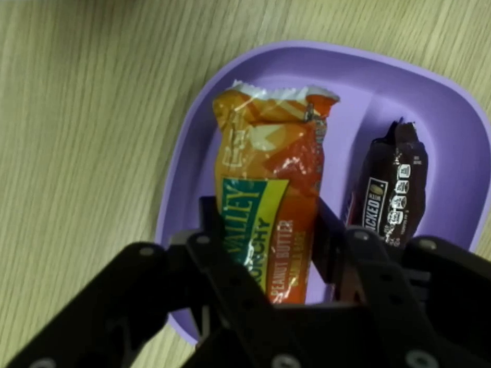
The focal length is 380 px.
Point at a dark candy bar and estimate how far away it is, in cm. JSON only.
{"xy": [396, 188], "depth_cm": 20.4}
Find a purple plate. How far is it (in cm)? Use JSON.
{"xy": [461, 152], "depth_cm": 22.5}
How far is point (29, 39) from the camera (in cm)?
20.1
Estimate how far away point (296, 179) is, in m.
0.142
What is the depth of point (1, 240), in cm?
22.4
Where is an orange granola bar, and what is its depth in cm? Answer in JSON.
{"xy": [266, 152], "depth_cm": 14.0}
